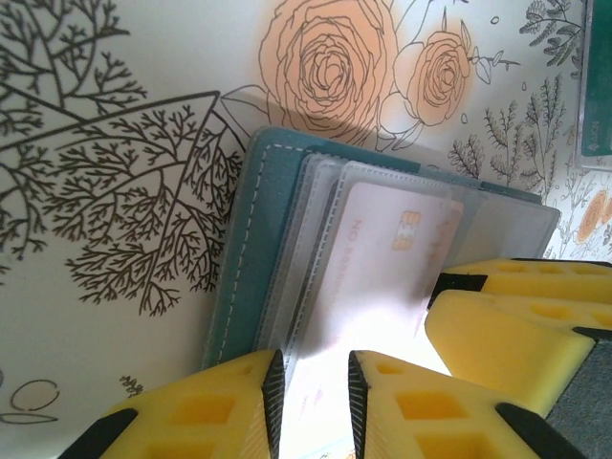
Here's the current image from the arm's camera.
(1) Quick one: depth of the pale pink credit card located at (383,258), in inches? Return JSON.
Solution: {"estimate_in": 4.1}
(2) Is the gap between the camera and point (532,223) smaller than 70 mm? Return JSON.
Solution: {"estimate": false}
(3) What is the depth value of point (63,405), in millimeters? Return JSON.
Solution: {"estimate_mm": 75}
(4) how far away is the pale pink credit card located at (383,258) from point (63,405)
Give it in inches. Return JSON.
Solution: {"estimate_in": 3.2}
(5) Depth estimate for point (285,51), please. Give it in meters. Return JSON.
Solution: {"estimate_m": 0.076}
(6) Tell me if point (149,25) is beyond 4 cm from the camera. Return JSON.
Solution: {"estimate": true}
